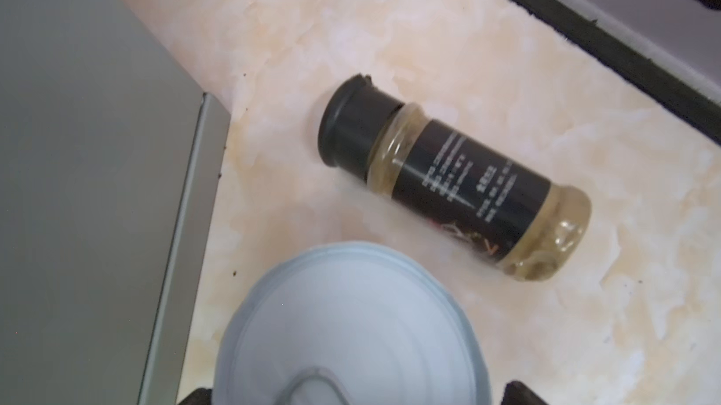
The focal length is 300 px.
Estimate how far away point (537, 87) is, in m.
0.153
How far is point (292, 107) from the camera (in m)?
0.171
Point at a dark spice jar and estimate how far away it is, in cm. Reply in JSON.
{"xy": [520, 218], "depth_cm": 10.5}
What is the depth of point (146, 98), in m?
0.122
